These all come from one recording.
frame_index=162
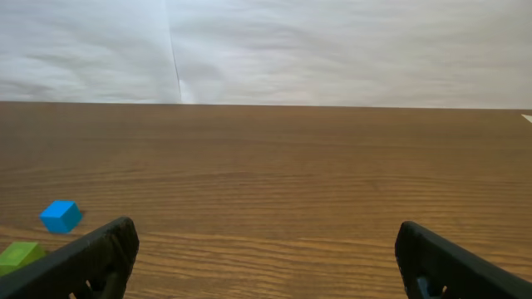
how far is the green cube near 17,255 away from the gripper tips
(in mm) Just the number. 302
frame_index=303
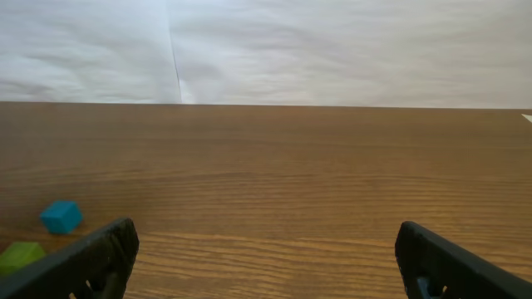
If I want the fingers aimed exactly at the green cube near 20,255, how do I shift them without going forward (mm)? 238 to the left / 138 down
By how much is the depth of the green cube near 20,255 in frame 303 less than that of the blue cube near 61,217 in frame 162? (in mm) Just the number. 49
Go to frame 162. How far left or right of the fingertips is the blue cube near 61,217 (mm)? 237 to the left
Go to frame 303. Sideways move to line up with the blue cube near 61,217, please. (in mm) 237 to the left
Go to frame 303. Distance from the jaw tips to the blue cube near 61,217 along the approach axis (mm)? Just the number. 161
